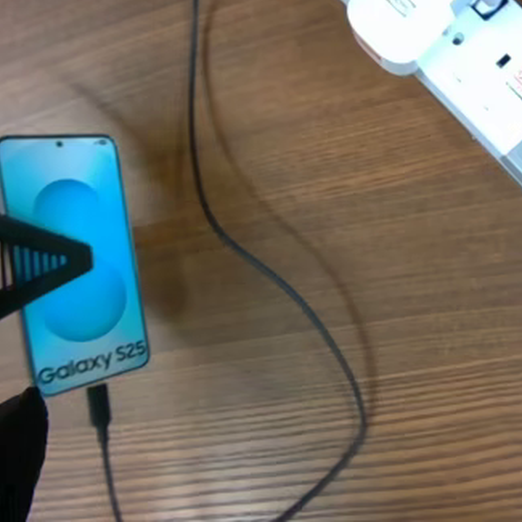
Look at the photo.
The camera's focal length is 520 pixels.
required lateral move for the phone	left
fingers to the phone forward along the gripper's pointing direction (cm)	21.0
